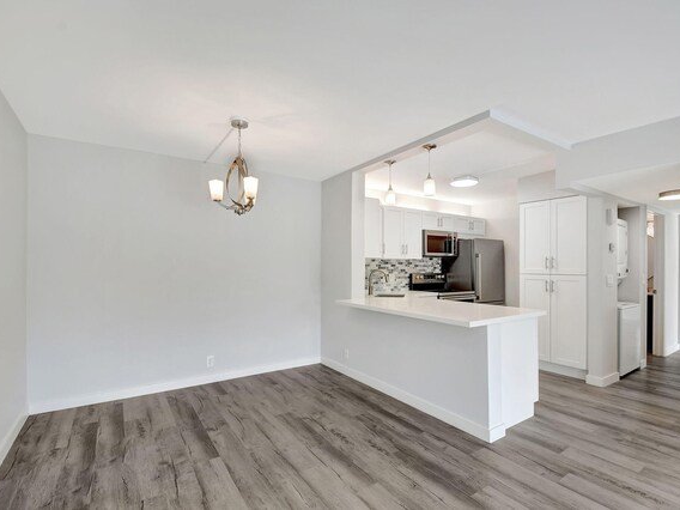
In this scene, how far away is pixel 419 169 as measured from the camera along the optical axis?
14.6 ft

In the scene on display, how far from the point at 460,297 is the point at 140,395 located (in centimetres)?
436

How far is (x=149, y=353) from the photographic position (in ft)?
12.3

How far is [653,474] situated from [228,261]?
404 centimetres

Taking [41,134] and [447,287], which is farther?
[447,287]

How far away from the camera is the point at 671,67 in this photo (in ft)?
6.71

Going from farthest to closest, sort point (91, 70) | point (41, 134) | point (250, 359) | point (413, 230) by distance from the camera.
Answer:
point (413, 230) → point (250, 359) → point (41, 134) → point (91, 70)

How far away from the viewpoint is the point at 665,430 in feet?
9.03

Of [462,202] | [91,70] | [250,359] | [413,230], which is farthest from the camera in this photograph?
[462,202]

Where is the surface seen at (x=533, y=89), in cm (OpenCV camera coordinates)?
(128, -109, 233)

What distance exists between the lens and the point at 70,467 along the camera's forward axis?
7.87ft

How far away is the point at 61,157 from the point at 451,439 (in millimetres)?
4149

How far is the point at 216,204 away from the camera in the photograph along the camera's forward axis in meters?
4.10

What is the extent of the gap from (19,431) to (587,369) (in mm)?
5367

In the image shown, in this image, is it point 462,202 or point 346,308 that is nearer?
point 346,308

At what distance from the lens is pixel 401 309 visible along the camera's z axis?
10.1 ft

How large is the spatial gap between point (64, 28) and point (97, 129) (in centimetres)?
153

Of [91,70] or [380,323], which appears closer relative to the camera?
[91,70]

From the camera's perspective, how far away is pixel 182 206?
12.9 ft

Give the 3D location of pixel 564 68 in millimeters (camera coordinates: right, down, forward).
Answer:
(1328, -1099, 2081)

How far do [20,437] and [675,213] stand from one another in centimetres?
802

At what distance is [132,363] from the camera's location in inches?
144

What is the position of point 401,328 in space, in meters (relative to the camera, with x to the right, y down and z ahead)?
(0.61, 0.72, 3.49)
